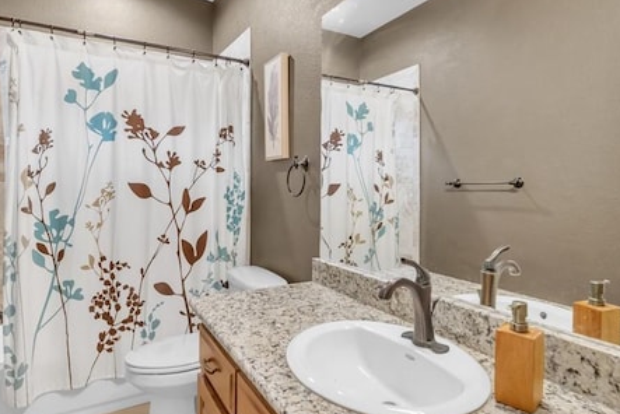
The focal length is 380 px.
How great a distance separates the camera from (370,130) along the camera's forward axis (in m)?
1.35

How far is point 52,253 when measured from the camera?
1.81 metres

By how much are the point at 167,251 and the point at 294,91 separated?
1100 mm

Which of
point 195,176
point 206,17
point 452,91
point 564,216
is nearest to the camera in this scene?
point 564,216

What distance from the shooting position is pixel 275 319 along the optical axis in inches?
44.7

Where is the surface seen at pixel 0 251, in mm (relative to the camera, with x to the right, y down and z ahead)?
(-1886, 266, 2284)

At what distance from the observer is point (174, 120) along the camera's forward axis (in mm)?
2066

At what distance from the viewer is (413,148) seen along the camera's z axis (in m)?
1.16

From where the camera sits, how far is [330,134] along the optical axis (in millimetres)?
1558

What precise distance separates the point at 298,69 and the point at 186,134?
741mm

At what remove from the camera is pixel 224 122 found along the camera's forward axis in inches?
87.0

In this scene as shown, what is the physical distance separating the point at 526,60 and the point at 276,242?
147 cm

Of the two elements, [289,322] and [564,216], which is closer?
[564,216]

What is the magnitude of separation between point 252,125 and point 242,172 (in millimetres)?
294

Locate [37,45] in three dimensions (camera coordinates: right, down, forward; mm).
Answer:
(-1288, -763, 1744)

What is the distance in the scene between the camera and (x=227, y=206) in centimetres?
224

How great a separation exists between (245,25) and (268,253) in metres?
1.45

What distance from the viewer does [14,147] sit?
5.60 ft

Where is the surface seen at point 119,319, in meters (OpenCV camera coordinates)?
(-1.00, 0.59, 1.99)

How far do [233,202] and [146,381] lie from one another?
1.03 m

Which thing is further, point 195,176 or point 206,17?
point 206,17

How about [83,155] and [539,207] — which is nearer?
[539,207]

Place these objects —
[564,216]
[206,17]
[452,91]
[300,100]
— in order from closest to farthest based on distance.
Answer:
1. [564,216]
2. [452,91]
3. [300,100]
4. [206,17]
